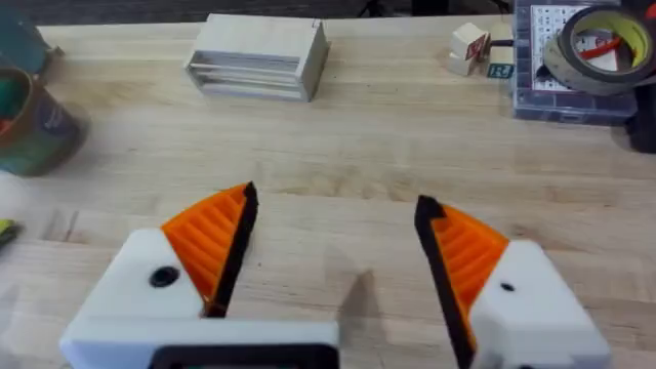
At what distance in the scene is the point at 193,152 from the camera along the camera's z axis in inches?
21.15

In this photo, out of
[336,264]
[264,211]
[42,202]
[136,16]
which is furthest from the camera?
[136,16]

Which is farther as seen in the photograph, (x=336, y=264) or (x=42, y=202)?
(x=42, y=202)

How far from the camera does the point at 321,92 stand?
0.550 metres

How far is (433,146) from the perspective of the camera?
1.587ft

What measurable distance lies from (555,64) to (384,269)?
31.6 centimetres

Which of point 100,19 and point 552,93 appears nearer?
point 552,93

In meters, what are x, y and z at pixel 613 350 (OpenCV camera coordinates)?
(0.271, 0.165, 0.361)

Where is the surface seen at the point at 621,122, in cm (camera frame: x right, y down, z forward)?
(34.7, -6.8, 44.9)

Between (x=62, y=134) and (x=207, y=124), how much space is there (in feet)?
0.692

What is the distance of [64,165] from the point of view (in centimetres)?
56.2

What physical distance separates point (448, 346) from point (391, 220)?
0.481 ft

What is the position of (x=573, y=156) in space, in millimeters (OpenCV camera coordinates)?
(289, -27, 450)

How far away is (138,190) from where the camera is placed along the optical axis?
20.57 inches

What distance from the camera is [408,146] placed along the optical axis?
0.489 m

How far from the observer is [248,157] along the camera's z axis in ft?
1.703

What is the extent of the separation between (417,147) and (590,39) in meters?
0.253

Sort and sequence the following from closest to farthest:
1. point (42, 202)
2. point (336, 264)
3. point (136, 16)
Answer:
1. point (336, 264)
2. point (42, 202)
3. point (136, 16)

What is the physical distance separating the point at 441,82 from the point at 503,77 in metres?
0.082

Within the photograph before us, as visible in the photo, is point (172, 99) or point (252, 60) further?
point (172, 99)

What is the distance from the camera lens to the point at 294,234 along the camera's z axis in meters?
0.459

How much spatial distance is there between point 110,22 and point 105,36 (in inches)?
71.99

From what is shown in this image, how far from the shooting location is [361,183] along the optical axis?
0.475m
